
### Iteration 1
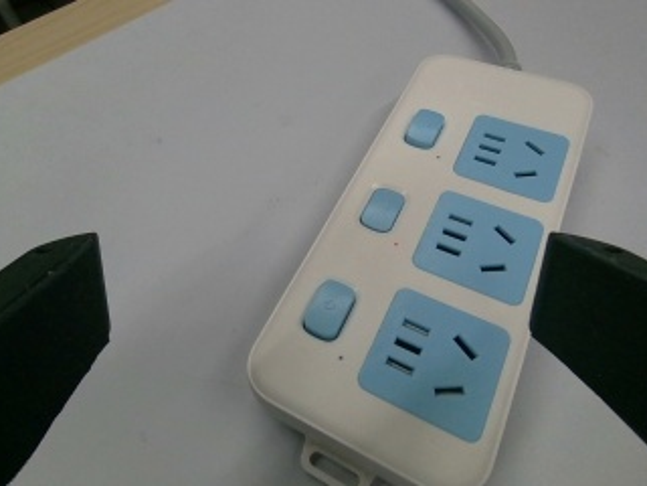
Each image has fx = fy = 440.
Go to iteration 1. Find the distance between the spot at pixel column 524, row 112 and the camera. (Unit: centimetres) 17.9 cm.

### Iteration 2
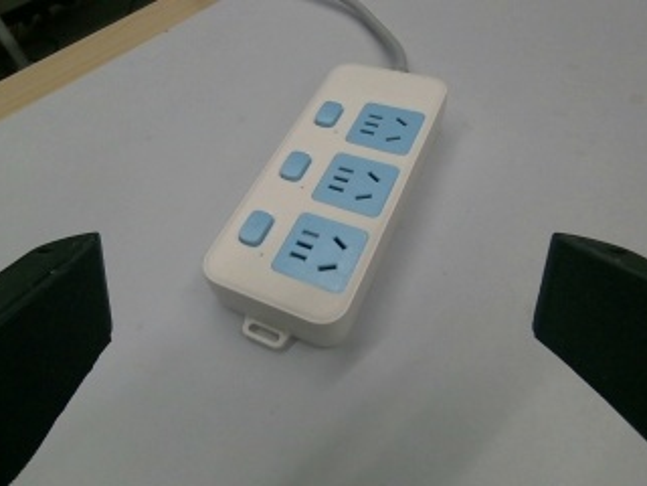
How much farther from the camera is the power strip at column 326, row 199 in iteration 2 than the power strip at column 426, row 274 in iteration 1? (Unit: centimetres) 7.2 cm.
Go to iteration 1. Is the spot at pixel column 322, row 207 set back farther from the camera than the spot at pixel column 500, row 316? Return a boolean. True
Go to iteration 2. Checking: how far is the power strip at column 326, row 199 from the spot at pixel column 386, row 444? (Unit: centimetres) 11.0 cm.
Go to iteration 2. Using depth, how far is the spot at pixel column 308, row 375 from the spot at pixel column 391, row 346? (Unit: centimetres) 3.9 cm.
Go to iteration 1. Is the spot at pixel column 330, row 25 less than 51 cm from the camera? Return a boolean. True
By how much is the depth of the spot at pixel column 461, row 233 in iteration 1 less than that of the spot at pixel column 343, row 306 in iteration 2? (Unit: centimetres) 3.2 cm.
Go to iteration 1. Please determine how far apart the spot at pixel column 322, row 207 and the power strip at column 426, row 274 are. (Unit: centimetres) 6.6 cm.
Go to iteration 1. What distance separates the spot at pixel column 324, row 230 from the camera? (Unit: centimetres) 15.1 cm.
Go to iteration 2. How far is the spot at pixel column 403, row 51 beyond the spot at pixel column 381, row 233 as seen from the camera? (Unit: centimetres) 10.1 cm.
